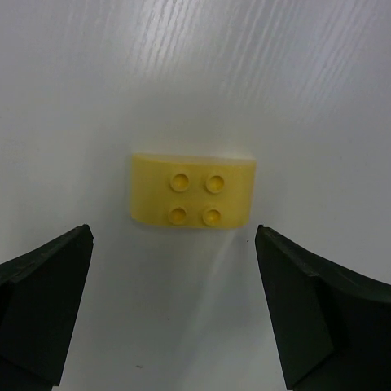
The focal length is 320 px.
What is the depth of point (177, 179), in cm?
14.6
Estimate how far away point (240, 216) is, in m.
0.157
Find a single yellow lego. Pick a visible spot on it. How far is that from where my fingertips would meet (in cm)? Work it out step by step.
Where the fingertips would meet: at (172, 235), depth ≈ 14.9 cm
Single yellow lego: at (192, 191), depth ≈ 14.8 cm
Ahead = object depth - fingertip depth = 14.8 - 14.9 = -0.1 cm
Right of the fingertips ≈ 0.9 cm
Down from the fingertips ≈ -2.0 cm
Total distance = √(ahead² + right² + down²) = √((-0.1)² + 0.9² + (-2.0)²) = 2.2 cm
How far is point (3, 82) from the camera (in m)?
0.146
